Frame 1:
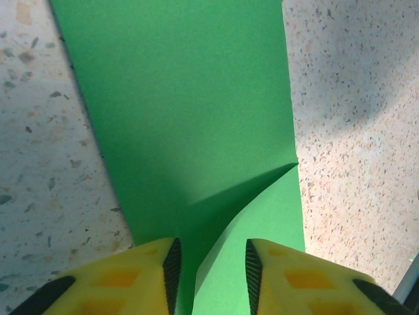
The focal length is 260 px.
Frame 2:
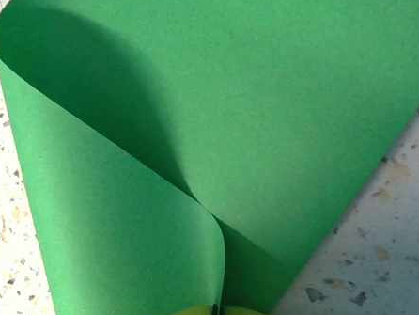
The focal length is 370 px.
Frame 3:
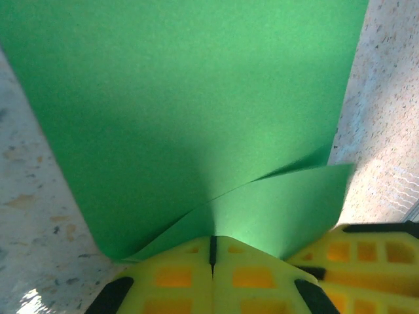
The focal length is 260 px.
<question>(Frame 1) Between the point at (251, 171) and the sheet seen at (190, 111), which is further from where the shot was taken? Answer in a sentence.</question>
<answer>Ranking the sheet seen at (190, 111) and the point at (251, 171) by depth, the farther comes out as the point at (251, 171).</answer>
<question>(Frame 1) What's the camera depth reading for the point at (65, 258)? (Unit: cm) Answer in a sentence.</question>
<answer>Judging by eye, the point at (65, 258) is 8.4 centimetres from the camera.</answer>
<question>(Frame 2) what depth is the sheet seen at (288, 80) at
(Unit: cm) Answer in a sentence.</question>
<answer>Seen from the camera, the sheet seen at (288, 80) lies at a depth of 8.2 centimetres.</answer>
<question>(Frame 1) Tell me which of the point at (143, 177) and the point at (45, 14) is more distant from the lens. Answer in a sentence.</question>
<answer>When the point at (143, 177) and the point at (45, 14) are compared by camera distance, the farther is the point at (143, 177).</answer>
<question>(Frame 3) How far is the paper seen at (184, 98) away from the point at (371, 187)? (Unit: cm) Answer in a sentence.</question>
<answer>The distance from the paper seen at (184, 98) to the point at (371, 187) is 19.8 centimetres.</answer>
